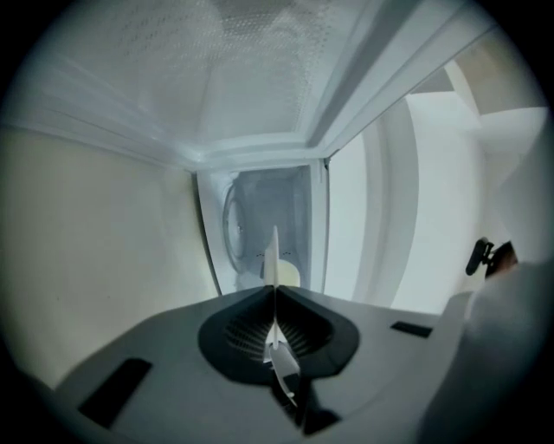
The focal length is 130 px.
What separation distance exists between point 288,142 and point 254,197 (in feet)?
0.998

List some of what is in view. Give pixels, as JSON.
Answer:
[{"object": "plate", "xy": [273, 246]}]

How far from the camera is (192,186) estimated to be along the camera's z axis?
0.223m

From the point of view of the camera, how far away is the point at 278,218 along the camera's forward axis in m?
0.464

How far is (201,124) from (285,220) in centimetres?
38.3

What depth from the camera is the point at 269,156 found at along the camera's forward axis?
0.189 m

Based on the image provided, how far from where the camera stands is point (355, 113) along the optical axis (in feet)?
0.296

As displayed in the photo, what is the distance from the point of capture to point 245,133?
0.146 metres

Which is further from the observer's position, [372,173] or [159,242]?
[372,173]

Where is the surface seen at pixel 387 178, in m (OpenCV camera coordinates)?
(0.516, -0.205, 0.489)

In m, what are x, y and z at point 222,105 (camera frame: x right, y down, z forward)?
(-0.052, -0.110, 0.093)

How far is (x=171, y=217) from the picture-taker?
0.171 m

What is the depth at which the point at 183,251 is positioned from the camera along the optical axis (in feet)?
0.648

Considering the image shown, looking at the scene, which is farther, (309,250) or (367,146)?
(367,146)

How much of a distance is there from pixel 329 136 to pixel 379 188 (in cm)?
54.8

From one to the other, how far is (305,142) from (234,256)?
28.2 cm

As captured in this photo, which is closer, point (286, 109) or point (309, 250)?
point (286, 109)

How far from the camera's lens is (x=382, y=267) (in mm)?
562
